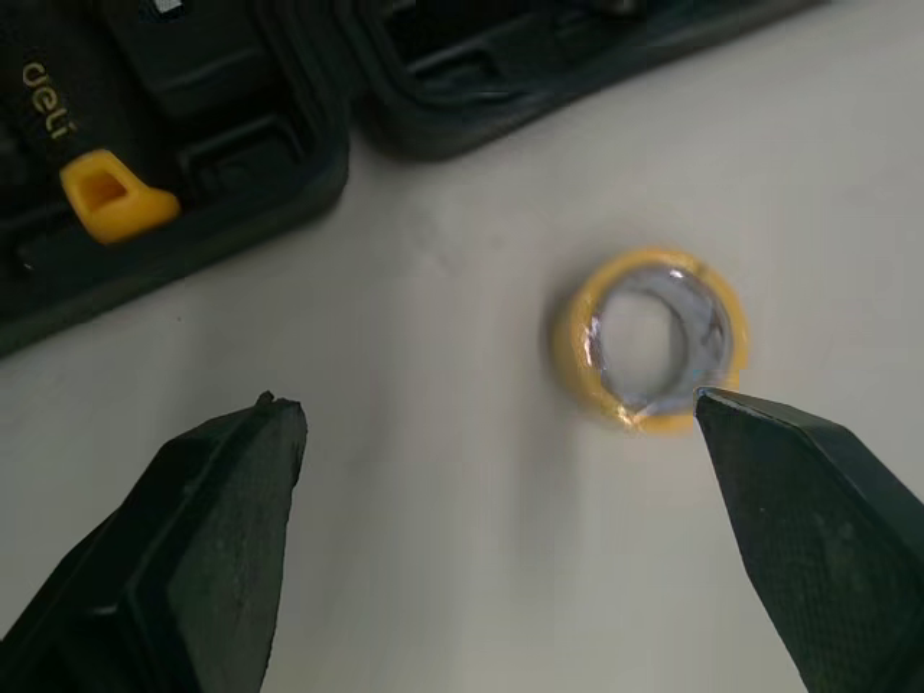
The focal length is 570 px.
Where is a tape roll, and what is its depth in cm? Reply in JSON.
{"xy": [572, 355], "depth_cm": 13.7}
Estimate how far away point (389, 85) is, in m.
0.126
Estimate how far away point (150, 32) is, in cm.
13.0
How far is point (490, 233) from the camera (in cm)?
15.2
